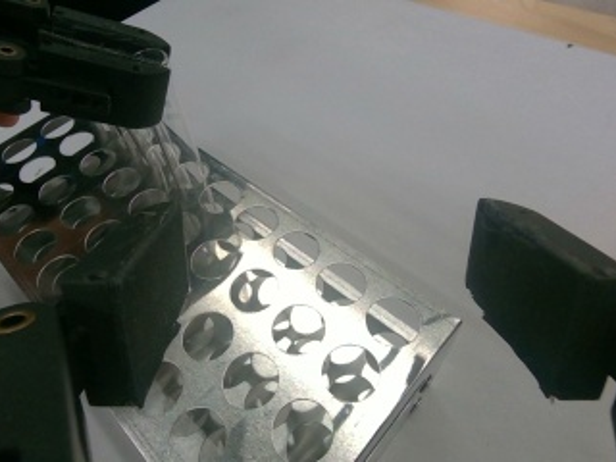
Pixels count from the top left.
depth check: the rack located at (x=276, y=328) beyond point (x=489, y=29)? No
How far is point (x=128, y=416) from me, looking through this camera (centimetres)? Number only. 13.3
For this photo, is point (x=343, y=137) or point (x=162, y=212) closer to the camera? point (x=162, y=212)
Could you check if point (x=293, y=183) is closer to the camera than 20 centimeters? No
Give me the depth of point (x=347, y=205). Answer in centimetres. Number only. 27.1
